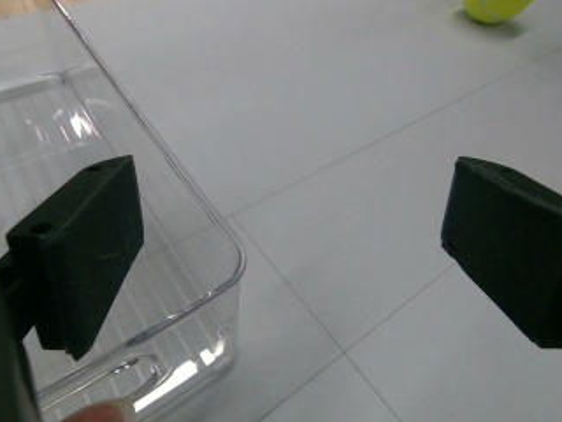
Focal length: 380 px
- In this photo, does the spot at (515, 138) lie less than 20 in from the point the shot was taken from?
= yep
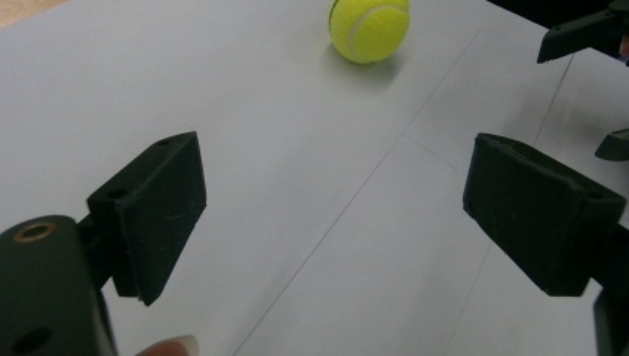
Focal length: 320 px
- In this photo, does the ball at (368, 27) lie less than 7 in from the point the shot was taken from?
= nope
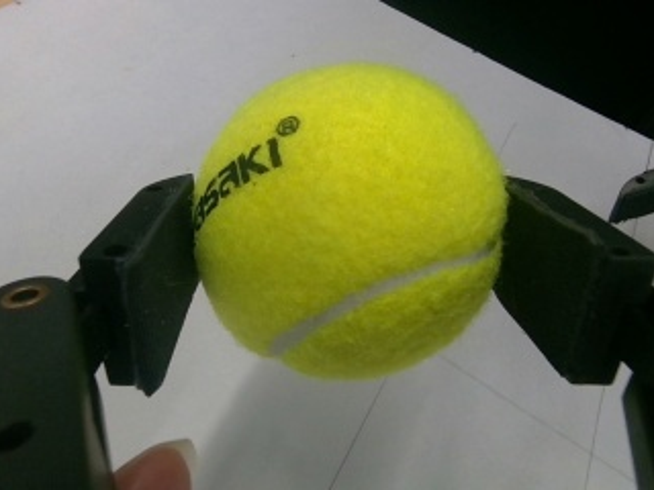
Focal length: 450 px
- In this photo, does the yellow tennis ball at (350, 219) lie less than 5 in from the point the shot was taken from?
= yep
